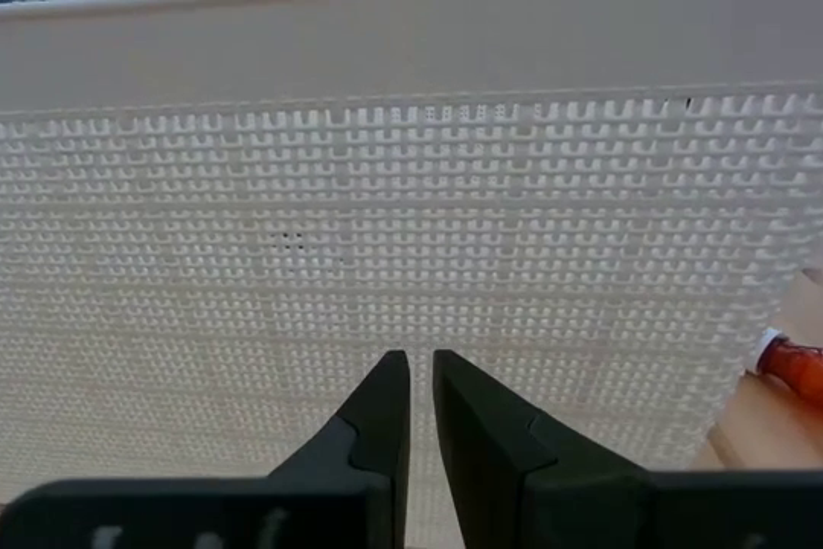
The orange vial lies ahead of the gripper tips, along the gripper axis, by 15.3 cm.
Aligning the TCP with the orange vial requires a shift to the right.
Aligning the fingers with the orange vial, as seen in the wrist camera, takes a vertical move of 8.9 cm down.
